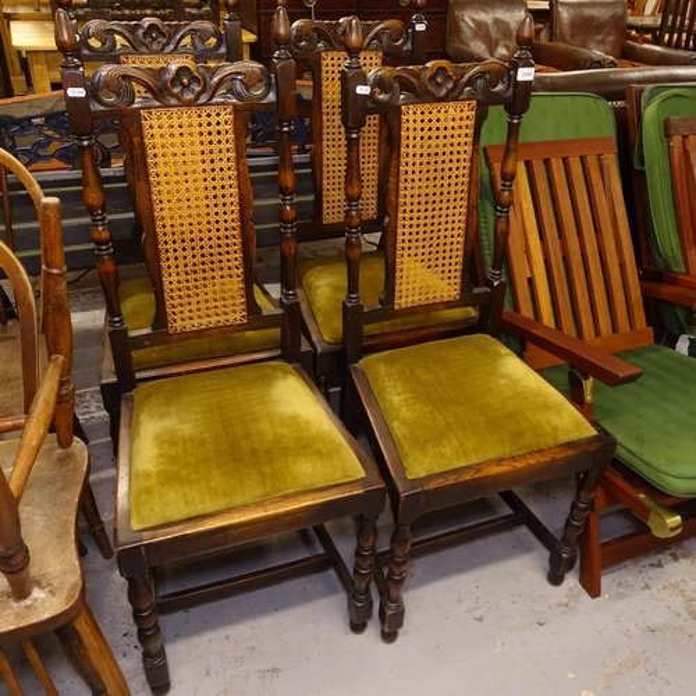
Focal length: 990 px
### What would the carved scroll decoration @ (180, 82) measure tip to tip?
Looks like 0.33 meters.

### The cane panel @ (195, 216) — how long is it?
Around 0.42 meters, longest side.

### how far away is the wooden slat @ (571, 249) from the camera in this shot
About 2.29 meters from the camera.

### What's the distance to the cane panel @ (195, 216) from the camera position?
Around 1.91 meters.

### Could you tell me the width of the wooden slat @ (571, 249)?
Approximately 0.03 meters.

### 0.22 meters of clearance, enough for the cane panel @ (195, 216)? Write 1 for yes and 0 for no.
1

